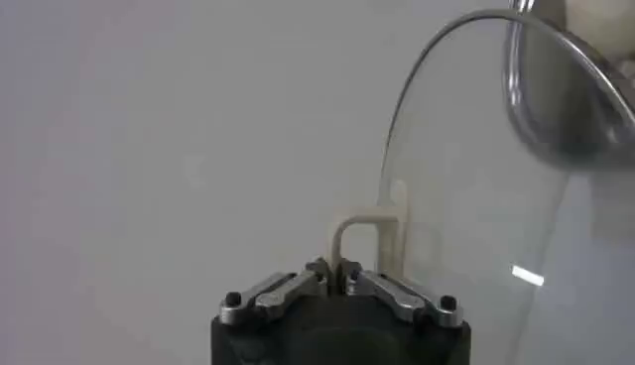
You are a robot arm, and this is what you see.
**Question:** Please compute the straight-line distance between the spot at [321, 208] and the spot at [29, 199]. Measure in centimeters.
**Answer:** 52.4 cm

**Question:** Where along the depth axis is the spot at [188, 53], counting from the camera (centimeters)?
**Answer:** 52.2 cm

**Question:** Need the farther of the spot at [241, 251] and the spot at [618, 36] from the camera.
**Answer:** the spot at [241, 251]

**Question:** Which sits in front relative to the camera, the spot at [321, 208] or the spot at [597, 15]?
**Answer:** the spot at [597, 15]

